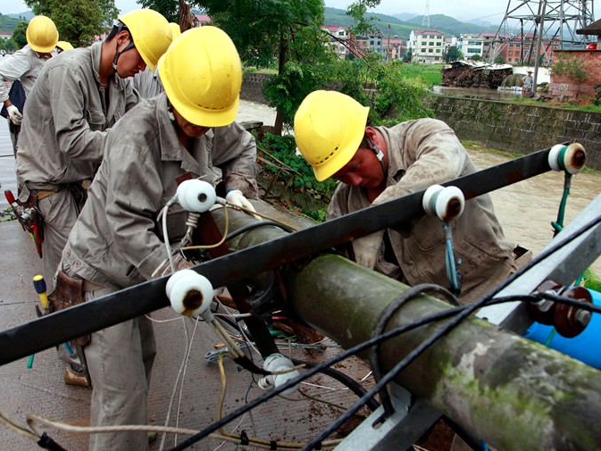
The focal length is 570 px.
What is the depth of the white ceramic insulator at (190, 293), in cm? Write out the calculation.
Edge pixels: (165, 293), (214, 293)
Actual span ≈ 10.1 cm
Span in the image = 214 − 165 = 49 px
Distance = focal length × actual span / span in the image = 570 × 10.1 / 49 = 117.5 cm
